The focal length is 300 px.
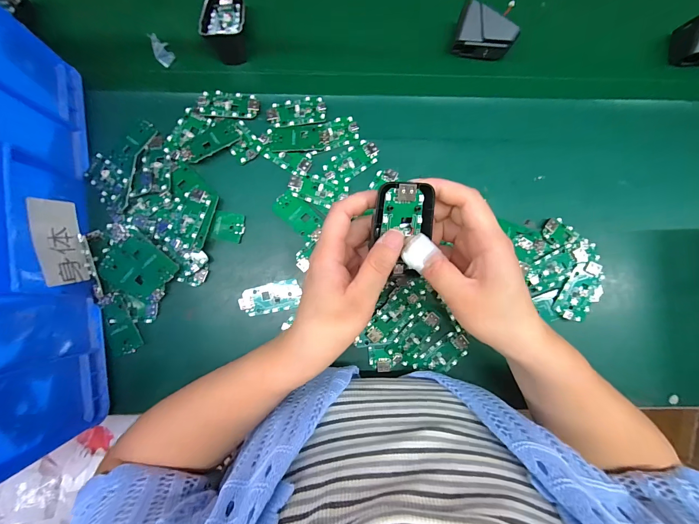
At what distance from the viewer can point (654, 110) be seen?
0.374 meters

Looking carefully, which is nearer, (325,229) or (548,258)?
(325,229)

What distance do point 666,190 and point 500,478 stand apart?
15.07 inches

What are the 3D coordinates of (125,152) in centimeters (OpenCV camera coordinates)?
(-24.3, -11.9, 33.0)

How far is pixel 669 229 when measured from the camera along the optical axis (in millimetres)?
343

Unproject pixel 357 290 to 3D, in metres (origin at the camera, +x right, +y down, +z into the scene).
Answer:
(0.006, 0.019, 0.200)

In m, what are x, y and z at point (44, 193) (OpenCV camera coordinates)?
(-0.286, -0.065, 0.287)

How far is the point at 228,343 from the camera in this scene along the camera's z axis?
0.322m

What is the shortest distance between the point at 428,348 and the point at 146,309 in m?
0.300

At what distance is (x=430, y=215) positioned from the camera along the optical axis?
219 millimetres

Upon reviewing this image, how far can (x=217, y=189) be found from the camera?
332 millimetres

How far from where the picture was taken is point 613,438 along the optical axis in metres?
0.239

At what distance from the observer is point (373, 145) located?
33.6 cm

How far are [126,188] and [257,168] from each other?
13.4 centimetres

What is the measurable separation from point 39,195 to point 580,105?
0.595 metres

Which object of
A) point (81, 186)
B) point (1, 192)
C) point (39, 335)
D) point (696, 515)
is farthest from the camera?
point (81, 186)

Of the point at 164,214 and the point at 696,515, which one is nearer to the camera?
the point at 696,515

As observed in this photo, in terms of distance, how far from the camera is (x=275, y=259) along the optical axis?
334 millimetres

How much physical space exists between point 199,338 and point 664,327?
1.680 ft

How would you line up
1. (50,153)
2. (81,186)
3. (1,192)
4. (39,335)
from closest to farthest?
(1,192) < (39,335) < (50,153) < (81,186)

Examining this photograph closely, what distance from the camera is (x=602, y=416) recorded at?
234 mm

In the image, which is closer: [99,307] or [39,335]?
[39,335]

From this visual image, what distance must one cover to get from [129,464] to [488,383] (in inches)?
12.84
